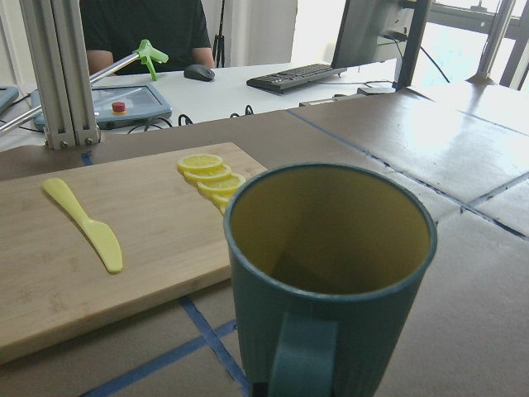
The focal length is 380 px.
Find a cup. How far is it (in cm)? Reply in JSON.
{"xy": [322, 312], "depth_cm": 12.1}
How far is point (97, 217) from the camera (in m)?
0.39
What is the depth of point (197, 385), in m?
0.27
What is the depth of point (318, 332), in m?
0.12
